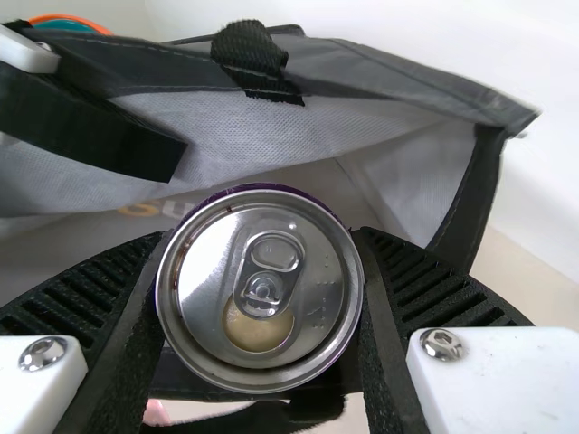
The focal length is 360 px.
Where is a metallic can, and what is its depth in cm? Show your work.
Position in the image: (260, 276)
Edge pixels: (213, 382), (307, 195)
Apparent size = √((307 - 213)² + (382 - 195)²) = 209 px
Physical size ≈ 5.3 cm
Depth = focal length · physical size / apparent size = 360 · 5.3 / 209 = 9.1 cm
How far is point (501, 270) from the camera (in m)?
0.378
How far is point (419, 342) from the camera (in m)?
0.065
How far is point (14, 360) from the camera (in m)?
0.061
